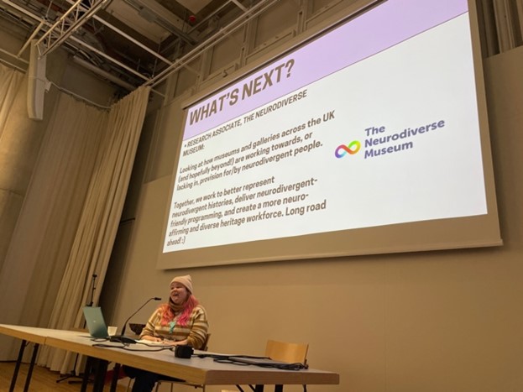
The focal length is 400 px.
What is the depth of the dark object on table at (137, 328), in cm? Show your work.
Opposite edges: (128, 325), (145, 325)
True size across the view ≈ 12.9 cm
Size in the image = 145 - 128 = 17 px
Distance from the camera = focal length × true size / size in the image = 400 × 12.9 / 17 = 303.5 cm
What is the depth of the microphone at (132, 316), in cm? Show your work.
Opposite edges: (115, 336), (157, 296)
True size across the view ≈ 25.6 cm
Size in the image = √((157 - 115)² + (336 - 296)²) = 58 px
Distance from the camera = focal length × true size / size in the image = 400 × 25.6 / 58 = 176.6 cm
